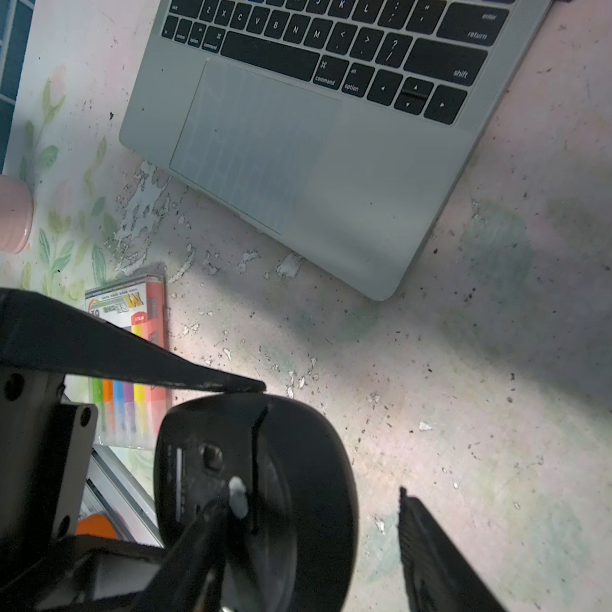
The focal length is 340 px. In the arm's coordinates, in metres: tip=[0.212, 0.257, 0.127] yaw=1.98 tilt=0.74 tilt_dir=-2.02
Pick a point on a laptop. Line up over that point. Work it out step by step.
Laptop: pixel (340, 175)
Spot straight below the gripper: (307, 513)
Gap right in the picture: about -0.038 m (as if seen from straight overhead; perspective puts the point's pixel right of the landing spot)
Gap up in the picture: about 0.141 m
Picture right, in the arm's axes = (cos(yaw), sin(yaw)) = (cos(1.98), sin(1.98)) = (-0.398, 0.917)
Picture up, in the arm's axes = (-sin(yaw), cos(yaw)) = (-0.917, -0.398)
Move = gap right * picture right + gap up * picture up = -0.038 * (-0.398, 0.917) + 0.141 * (-0.917, -0.398) = (-0.114, -0.091) m
New position = tip + move = (0.212, 0.257) + (-0.114, -0.091) = (0.098, 0.166) m
Length of the move = sqrt((-0.114)^2 + (-0.091)^2) = 0.146 m
Already lined up (within 0.02 m)? 0.146 >= 0.02, so no
